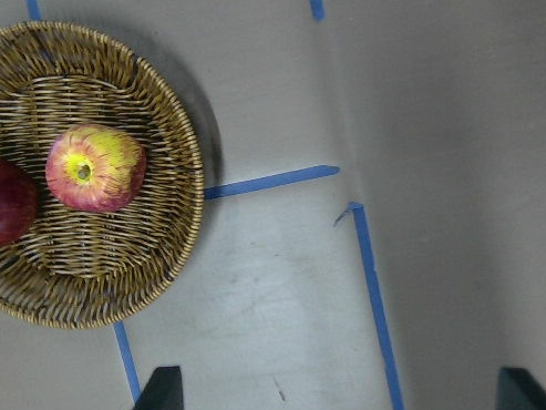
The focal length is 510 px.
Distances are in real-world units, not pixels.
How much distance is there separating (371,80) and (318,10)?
2.78 inches

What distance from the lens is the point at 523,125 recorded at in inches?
15.94

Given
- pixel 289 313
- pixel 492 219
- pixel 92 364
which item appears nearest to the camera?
pixel 492 219

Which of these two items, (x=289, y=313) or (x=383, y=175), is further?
(x=289, y=313)

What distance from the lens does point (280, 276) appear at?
0.451m

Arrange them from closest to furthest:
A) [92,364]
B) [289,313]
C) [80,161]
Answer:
[80,161] → [289,313] → [92,364]

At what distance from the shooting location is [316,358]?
457mm

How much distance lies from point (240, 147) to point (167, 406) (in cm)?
32.5

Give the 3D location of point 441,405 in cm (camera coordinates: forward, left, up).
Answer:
(44.6, -14.9, -17.7)

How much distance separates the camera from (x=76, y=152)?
0.392 meters

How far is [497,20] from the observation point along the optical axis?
1.303ft

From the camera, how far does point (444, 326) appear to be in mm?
436

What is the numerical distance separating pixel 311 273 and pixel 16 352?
299 millimetres

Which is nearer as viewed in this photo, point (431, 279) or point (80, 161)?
point (80, 161)

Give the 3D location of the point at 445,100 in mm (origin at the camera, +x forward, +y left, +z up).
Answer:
(411, -140, 85)

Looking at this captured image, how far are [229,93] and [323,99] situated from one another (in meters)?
0.080

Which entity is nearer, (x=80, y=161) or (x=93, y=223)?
(x=80, y=161)

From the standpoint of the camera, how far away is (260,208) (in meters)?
0.445

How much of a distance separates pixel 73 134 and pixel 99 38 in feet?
0.260

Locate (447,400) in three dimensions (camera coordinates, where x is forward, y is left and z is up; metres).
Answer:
(0.445, -0.154, -0.173)

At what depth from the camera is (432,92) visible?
412 millimetres

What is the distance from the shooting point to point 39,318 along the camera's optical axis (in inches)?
17.61

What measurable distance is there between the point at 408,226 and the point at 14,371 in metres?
0.399
